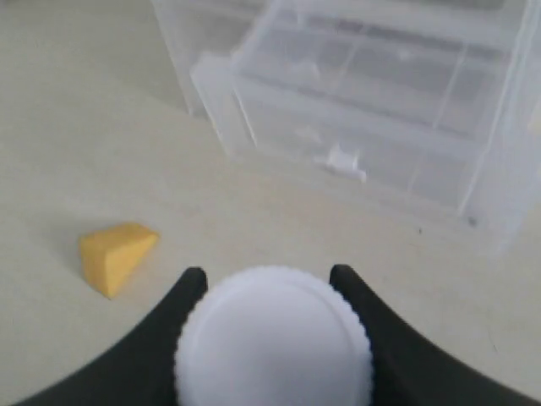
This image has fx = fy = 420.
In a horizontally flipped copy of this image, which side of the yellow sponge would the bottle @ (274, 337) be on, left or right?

Left.

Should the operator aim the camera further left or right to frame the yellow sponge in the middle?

Left.

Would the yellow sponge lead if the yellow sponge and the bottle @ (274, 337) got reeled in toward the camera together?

No.

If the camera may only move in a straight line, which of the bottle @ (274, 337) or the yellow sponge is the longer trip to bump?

The yellow sponge.

